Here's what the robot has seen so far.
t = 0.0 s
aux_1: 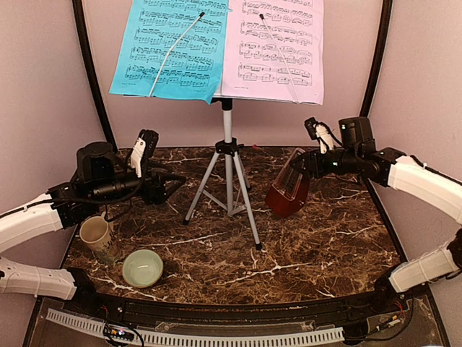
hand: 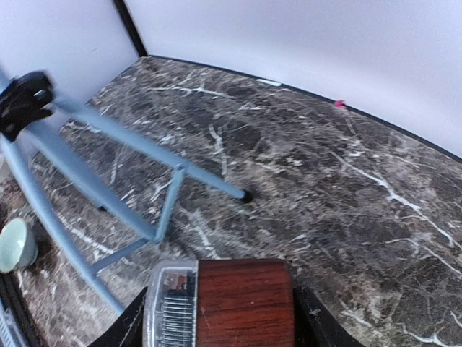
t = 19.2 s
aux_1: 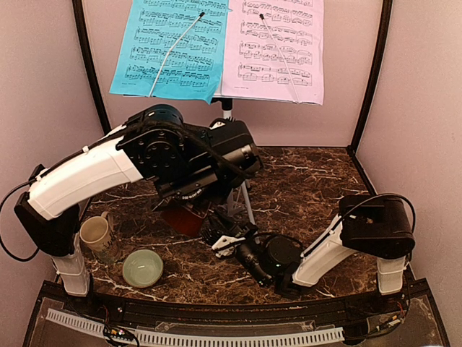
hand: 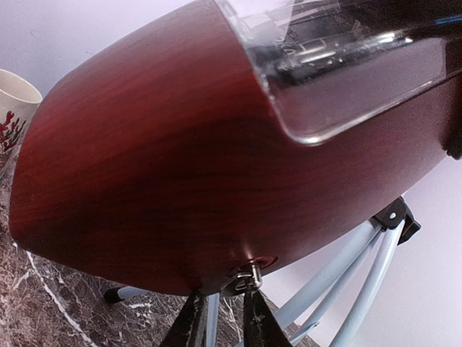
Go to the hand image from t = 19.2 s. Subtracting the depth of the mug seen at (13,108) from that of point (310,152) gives -6 in.
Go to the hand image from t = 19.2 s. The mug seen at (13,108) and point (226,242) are 12 in apart.
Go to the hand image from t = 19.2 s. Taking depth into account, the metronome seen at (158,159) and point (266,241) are 2 in apart.
